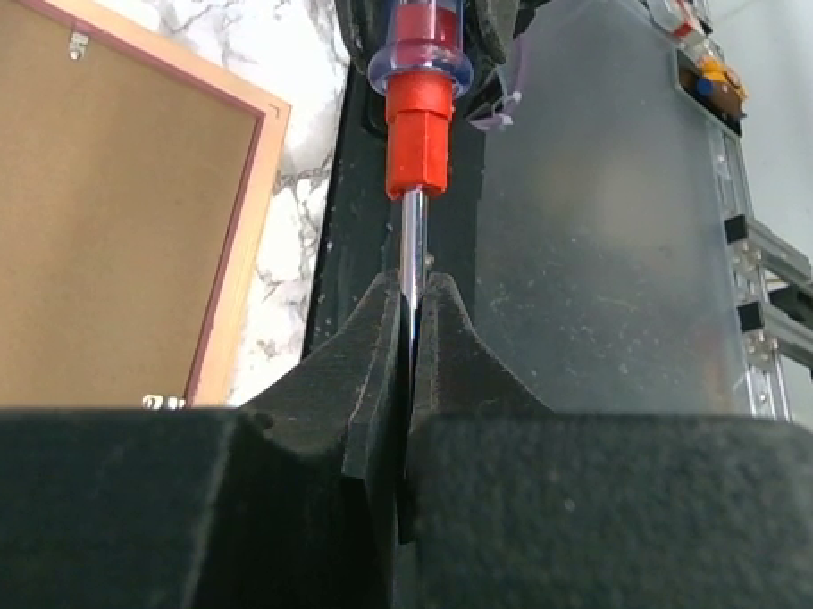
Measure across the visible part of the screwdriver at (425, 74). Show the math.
True size ~ 2.0 cm
Edges: (368, 74), (470, 74)
Apparent size = 470 - 368 = 102 px
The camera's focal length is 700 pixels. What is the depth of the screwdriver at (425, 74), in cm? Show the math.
Depth = focal length * true size / apparent size = 700 * 2.0 / 102 = 13.7 cm
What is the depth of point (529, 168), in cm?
60.7
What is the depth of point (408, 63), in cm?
13.4
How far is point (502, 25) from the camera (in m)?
0.143
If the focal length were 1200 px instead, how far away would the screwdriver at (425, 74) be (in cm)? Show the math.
Depth = focal length * true size / apparent size = 1200 * 2.0 / 102 = 23.5 cm
